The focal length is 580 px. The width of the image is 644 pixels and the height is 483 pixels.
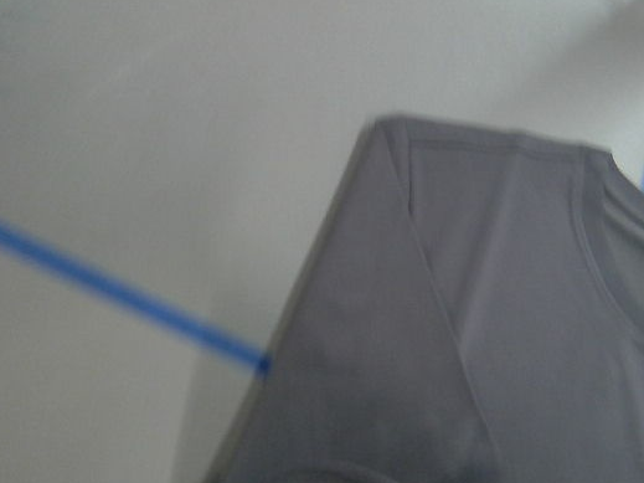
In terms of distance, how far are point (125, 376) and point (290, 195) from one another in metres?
0.123

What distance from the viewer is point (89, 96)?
0.296 meters

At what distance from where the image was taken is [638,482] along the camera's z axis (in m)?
0.336

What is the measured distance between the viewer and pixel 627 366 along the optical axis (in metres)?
0.354

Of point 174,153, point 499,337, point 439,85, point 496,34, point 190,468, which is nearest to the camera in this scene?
point 190,468

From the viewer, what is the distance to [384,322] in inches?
12.17

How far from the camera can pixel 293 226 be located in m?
0.312

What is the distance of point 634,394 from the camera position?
13.84 inches

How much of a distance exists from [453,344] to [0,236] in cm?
23.3

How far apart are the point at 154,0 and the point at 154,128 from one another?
0.075 metres

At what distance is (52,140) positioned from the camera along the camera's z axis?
0.937ft

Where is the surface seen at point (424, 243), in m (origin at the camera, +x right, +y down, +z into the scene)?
(0.060, 0.001, 0.333)

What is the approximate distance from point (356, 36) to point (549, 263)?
0.605 feet

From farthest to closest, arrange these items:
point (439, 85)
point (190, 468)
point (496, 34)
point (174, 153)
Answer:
point (496, 34) > point (439, 85) > point (174, 153) > point (190, 468)

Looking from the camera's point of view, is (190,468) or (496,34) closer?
(190,468)

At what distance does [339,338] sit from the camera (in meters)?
0.299

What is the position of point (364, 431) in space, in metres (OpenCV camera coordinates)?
(0.021, 0.096, 0.290)

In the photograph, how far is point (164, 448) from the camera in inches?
10.47

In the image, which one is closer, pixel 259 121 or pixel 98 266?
pixel 98 266

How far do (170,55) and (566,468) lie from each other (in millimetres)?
319

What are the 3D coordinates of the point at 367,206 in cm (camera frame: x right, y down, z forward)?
(2.6, -2.0, 32.8)

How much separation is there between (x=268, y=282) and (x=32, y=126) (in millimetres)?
136

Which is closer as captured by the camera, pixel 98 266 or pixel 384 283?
pixel 98 266
